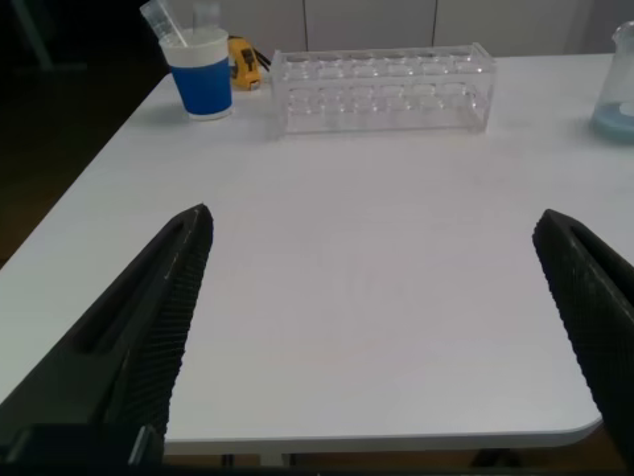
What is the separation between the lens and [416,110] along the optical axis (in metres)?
0.470

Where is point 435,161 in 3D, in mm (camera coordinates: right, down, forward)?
(120, -77, 429)

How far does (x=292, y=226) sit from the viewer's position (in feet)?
1.191

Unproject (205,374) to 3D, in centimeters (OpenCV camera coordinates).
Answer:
(-6.7, 8.2, 25.9)

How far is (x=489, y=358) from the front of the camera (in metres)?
0.253

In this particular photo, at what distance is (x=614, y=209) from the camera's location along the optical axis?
0.354 metres

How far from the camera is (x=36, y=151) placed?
215.0 centimetres

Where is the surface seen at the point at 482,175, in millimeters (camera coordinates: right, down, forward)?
(160, -61, 405)

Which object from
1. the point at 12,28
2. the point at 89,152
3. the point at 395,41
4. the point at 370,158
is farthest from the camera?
the point at 12,28

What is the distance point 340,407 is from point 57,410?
7.61 inches

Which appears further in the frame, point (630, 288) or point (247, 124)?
point (247, 124)

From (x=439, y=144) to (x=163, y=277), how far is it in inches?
16.35

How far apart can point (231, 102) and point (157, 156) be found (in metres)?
0.128

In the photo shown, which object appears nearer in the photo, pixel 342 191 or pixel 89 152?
pixel 342 191

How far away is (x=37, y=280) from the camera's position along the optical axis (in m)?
0.333

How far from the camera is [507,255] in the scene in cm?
31.9

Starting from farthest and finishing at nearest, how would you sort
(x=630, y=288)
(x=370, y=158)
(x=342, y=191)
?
(x=370, y=158), (x=342, y=191), (x=630, y=288)

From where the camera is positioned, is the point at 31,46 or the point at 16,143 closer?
the point at 16,143

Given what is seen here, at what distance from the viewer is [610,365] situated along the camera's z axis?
0.270 feet

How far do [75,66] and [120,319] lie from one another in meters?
3.603

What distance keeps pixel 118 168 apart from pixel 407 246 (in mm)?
317

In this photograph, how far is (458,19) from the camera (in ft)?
4.011

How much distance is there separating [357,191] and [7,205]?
6.355ft
